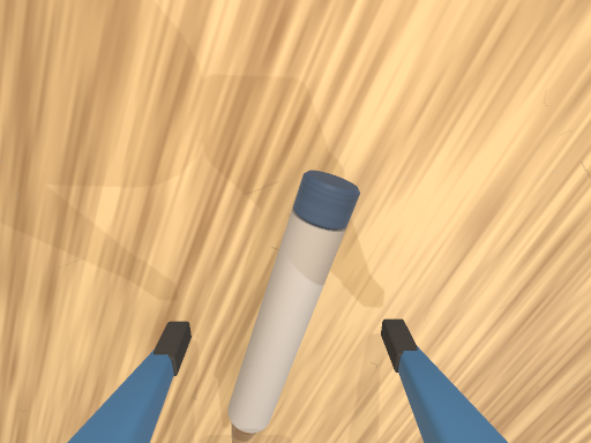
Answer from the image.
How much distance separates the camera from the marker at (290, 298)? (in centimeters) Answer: The marker at (290, 298) sits about 9.8 centimeters away.
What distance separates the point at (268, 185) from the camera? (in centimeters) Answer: It's roughly 10.3 centimeters from the lens.
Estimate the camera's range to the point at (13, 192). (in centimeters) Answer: Close to 10.5 centimeters.
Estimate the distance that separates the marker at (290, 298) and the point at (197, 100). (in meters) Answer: Around 0.064 meters, point to point.
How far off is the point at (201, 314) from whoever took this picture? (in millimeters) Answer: Looks like 122 millimeters.
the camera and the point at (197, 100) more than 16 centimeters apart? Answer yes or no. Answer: No
